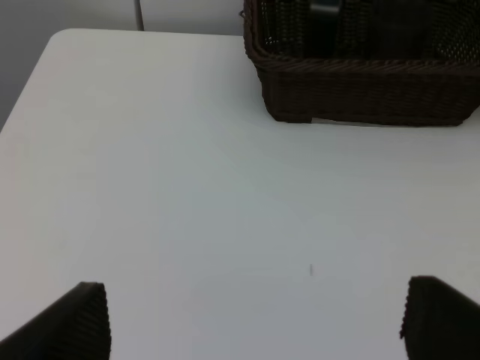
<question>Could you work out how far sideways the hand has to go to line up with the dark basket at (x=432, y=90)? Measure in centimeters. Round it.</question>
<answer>20cm to the right</answer>
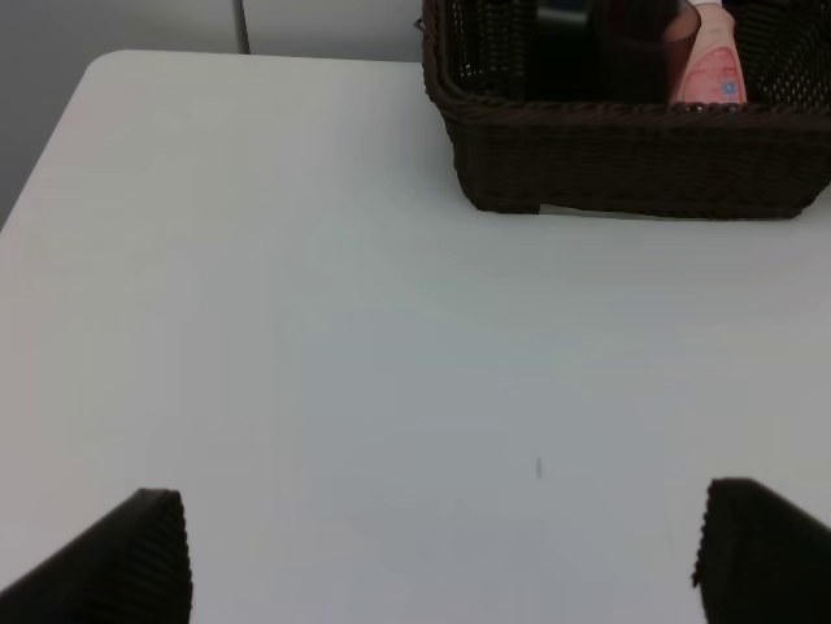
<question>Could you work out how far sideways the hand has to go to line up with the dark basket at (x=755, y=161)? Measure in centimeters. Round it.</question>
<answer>20cm to the right</answer>
